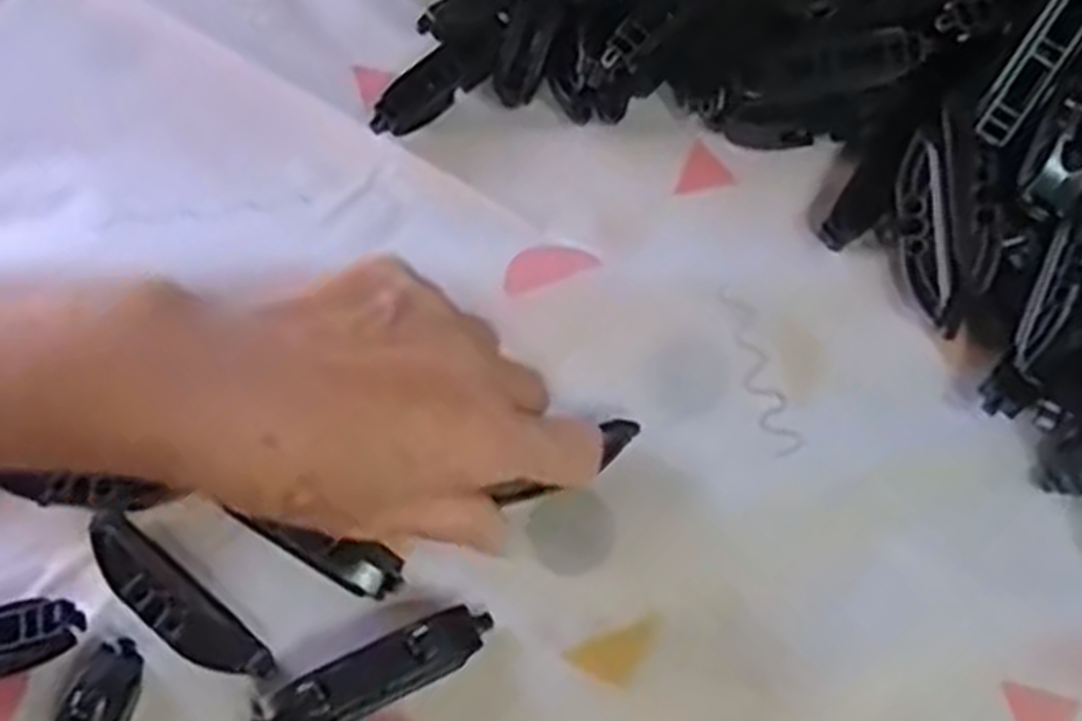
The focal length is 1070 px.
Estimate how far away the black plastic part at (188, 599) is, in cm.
36.5
